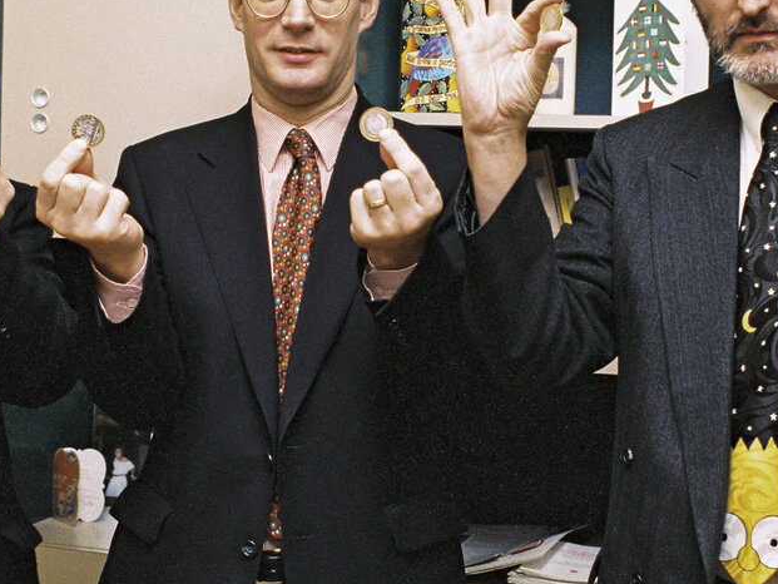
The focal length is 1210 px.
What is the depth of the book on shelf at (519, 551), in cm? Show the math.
Opposite edges: (464, 536), (577, 529)
Physical size ≈ 22.4 cm
Size in the image = √((577 − 464)² + (536 − 529)²) = 113 px
Distance = focal length × physical size ÷ size in the image = 1210 × 22.4 ÷ 113 = 239.9 cm
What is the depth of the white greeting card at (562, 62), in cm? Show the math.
Opposite edges: (566, 17), (562, 115)
Physical size ≈ 19.0 cm
Size in the image = √((566 − 562)² + (115 − 17)²) = 98 px
Distance = focal length × physical size ÷ size in the image = 1210 × 19.0 ÷ 98 = 234.6 cm
